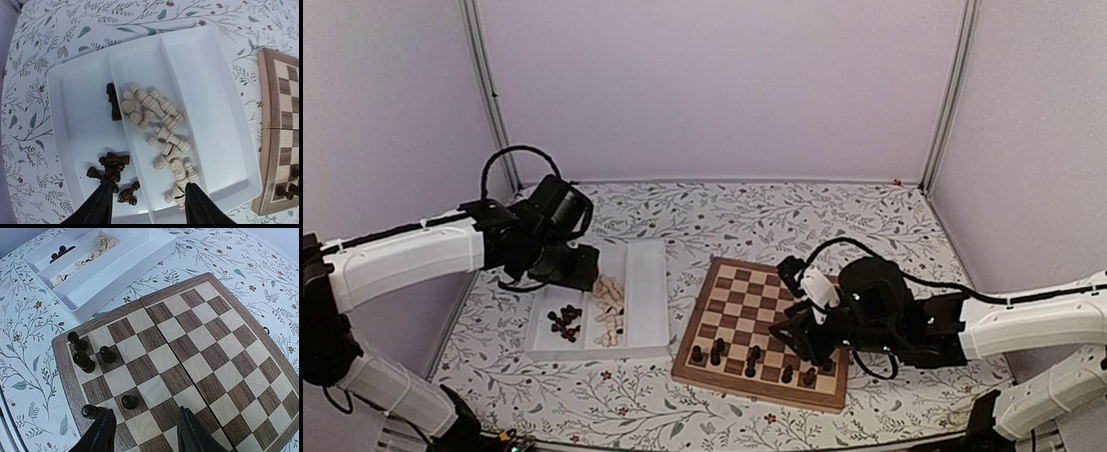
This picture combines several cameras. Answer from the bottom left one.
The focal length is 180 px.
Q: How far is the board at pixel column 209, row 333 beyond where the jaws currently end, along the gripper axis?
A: approximately 13.8 centimeters
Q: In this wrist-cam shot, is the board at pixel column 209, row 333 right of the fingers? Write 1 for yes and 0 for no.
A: 1
